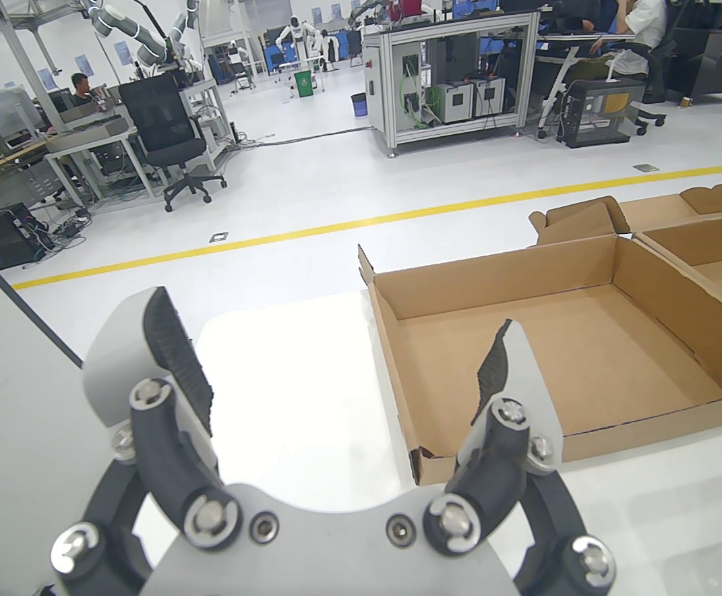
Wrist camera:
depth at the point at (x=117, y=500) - 7 cm
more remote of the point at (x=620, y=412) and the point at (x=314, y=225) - The point at (x=314, y=225)
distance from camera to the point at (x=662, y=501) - 24 cm
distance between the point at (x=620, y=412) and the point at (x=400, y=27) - 315 cm
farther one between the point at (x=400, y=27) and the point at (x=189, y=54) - The point at (x=189, y=54)
